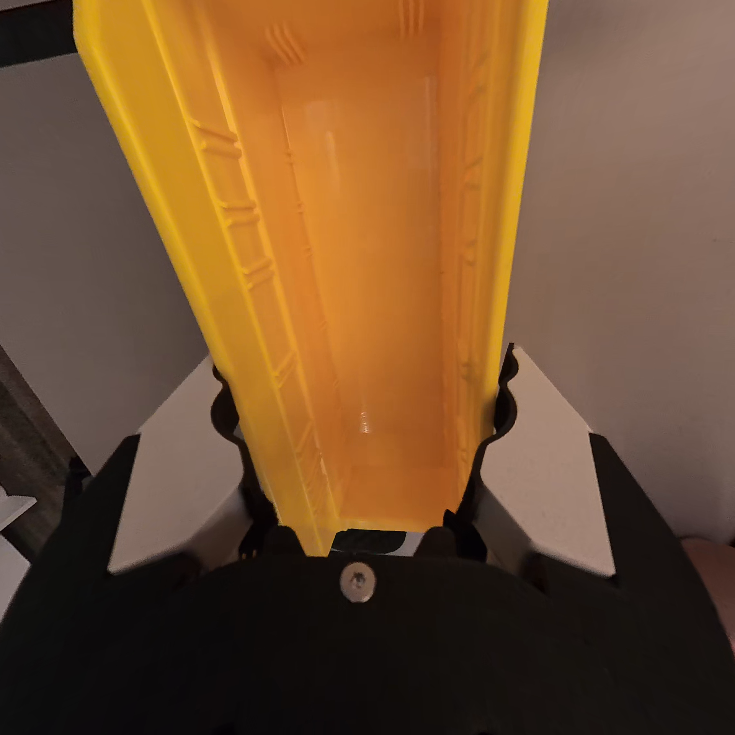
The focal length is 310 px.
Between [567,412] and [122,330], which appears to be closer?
[567,412]

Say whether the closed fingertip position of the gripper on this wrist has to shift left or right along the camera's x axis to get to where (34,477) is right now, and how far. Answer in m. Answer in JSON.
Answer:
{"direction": "left", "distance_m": 1.900}

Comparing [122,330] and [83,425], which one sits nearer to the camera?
[122,330]

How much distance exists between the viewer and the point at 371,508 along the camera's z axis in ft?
0.775

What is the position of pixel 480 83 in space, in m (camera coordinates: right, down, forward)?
(0.035, -0.087, 0.094)

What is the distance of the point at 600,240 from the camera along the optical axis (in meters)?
0.233

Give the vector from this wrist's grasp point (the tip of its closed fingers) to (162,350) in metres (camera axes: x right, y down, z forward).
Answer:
(-0.220, -0.004, 0.178)

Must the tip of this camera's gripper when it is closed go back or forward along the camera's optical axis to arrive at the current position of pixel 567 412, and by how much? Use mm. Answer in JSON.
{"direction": "back", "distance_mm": 64}

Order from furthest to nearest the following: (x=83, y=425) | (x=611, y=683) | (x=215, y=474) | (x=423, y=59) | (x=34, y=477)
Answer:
1. (x=34, y=477)
2. (x=83, y=425)
3. (x=423, y=59)
4. (x=215, y=474)
5. (x=611, y=683)

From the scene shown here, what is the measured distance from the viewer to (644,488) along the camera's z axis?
34.0 cm

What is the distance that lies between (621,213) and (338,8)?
0.222 m

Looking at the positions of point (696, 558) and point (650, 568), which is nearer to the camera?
point (650, 568)

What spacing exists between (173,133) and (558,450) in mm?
141

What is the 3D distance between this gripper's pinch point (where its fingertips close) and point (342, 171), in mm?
95

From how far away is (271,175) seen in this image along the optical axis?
0.146m

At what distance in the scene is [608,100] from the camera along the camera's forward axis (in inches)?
7.70

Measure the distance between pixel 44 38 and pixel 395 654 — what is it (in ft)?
1.289

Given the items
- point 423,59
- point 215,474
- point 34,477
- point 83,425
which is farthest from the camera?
point 34,477

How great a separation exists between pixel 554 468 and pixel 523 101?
0.090m

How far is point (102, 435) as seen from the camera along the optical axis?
0.407 m

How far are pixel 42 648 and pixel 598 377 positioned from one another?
356 mm

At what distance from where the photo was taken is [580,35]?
0.184m

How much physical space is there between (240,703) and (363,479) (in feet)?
0.734

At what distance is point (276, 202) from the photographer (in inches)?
5.91

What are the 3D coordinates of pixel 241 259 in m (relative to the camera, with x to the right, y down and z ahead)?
(-0.050, -0.042, 0.121)

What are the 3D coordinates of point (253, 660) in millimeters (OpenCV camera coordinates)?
(-16, 40, 42)

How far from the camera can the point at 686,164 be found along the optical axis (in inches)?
8.11
